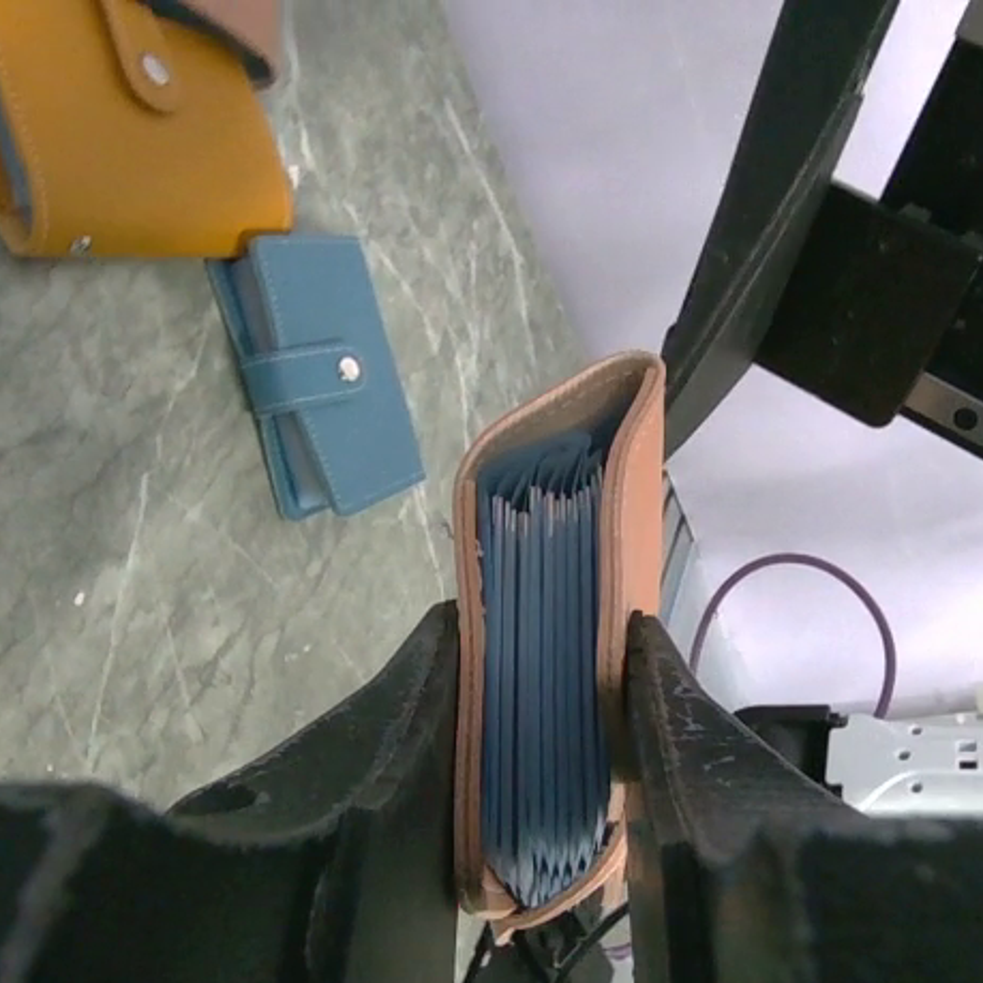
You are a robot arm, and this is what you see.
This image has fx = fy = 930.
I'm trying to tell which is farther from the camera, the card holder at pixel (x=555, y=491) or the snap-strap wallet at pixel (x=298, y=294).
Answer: the snap-strap wallet
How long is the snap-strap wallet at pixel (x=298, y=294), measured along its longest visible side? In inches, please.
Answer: 4.1 inches
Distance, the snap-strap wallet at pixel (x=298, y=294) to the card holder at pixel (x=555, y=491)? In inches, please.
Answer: 9.4 inches
